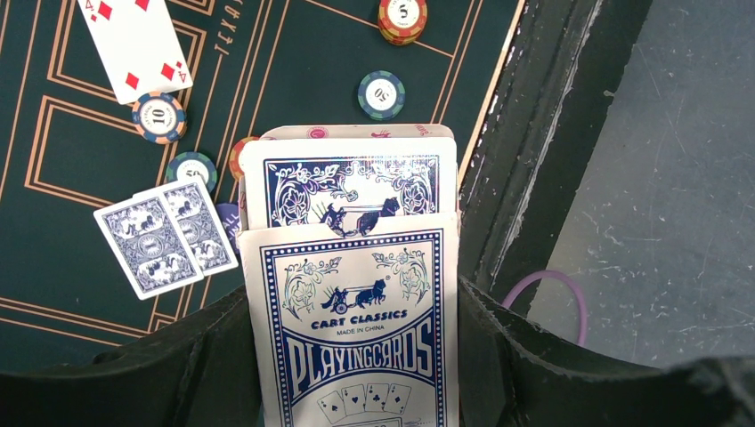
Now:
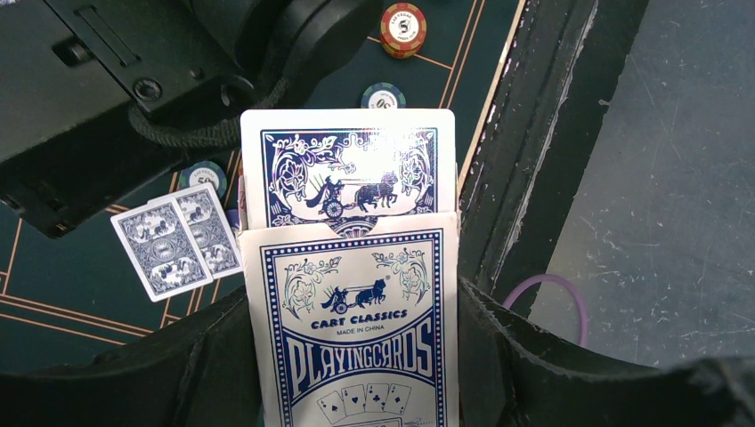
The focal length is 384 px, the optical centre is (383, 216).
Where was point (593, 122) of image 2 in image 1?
[597, 114]
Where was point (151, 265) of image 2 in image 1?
[138, 262]
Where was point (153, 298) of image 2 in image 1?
[141, 296]
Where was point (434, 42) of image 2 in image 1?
[435, 28]
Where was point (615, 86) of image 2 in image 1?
[621, 77]
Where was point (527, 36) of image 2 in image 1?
[531, 22]
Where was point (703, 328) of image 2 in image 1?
[702, 323]
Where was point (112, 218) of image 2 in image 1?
[95, 213]
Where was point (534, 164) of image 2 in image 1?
[536, 157]
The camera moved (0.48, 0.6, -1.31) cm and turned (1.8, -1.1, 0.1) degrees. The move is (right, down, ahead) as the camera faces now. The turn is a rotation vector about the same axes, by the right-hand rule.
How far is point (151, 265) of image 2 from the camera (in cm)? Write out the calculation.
In image 1: (138, 262)
Lens distortion: small
With the camera's turn undone = (138, 262) rotated by (-1.8, 1.1, -0.1) degrees = (147, 274)
Disparity in y = 274 − 265 = 9 px, too small to triangulate
Estimated depth ≈ 35.2 cm
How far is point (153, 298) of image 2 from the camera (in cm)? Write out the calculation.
In image 1: (141, 296)
Lens distortion: small
With the camera's turn undone = (141, 296) rotated by (-1.8, 1.1, -0.1) degrees = (150, 308)
Disparity in y = 308 − 298 = 10 px
Pixels from centre = 308 − 216 = 92 px
Depth = (focal length × move down − pixels from centre × move ahead) / disparity = (384 × 0.6 − 92 × (-1.31)) / 10 = (230.4 − (-120.52)) / 10 = 350.92 / 10 = 35.1 cm
